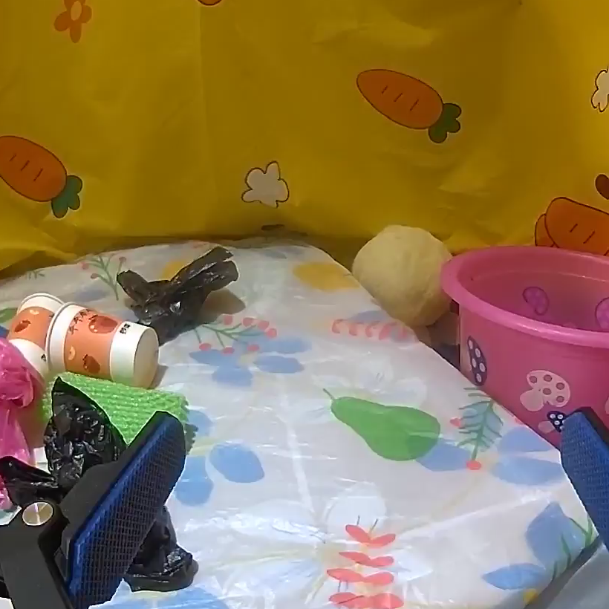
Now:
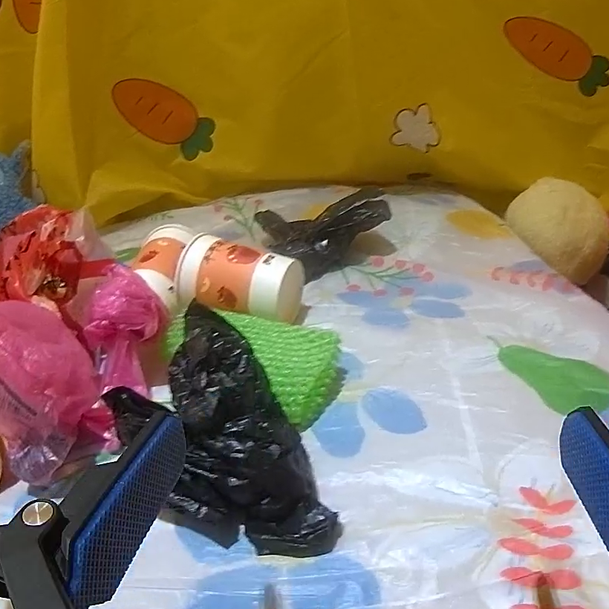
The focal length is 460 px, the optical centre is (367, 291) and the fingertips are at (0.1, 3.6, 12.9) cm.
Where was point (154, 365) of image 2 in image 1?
[33, 429]
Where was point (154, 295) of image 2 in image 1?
[28, 365]
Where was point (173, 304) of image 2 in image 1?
[45, 371]
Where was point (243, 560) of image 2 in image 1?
[121, 595]
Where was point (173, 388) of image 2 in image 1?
[48, 454]
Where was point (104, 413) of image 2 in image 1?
out of view
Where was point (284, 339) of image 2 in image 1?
[139, 403]
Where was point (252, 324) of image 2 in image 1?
[112, 390]
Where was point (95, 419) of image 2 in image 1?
out of view
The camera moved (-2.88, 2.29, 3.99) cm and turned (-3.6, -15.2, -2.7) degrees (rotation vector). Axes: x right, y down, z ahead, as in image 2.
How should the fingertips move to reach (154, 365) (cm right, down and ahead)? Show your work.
Match in image 1: (33, 429)
Lens distortion: too large to triangulate
Depth ~ 27.9 cm
Right of the camera ~ -14.1 cm
Down from the camera ~ 4.9 cm
Offset = (right, down, depth) - fingertips = (-14.1, 4.9, 27.9) - (0.1, 3.6, 12.9) = (-14.2, 1.3, 15.0) cm
If I closed now, would that point be between the fingertips? no
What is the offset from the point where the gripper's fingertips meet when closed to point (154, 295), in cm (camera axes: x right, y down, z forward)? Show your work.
Match in image 1: (28, 365)
Lens distortion: too large to triangulate
Depth ~ 28.5 cm
Right of the camera ~ -14.3 cm
Down from the camera ~ 0.2 cm
Offset = (right, down, depth) - fingertips = (-14.3, 0.2, 28.5) - (0.1, 3.6, 12.9) = (-14.4, -3.4, 15.6) cm
If I closed now, would that point be between the fingertips? no
